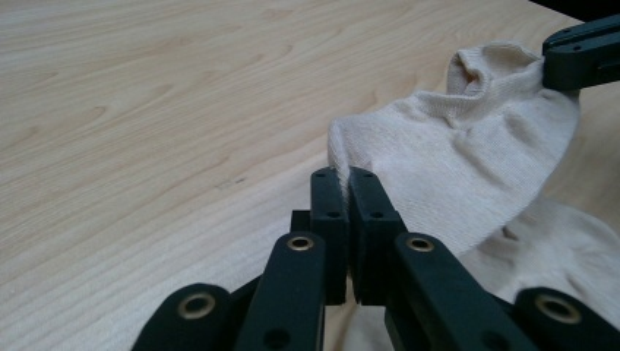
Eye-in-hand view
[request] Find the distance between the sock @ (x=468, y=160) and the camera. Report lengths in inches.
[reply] 5.4 inches.
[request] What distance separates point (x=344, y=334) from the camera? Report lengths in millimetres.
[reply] 143 millimetres.
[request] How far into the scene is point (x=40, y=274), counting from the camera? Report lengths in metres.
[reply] 0.150 metres.
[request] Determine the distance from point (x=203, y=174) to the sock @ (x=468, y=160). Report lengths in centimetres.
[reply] 14.6 centimetres.
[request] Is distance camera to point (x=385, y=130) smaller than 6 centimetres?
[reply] No.
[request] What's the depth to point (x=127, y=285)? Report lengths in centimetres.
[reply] 14.9 centimetres.
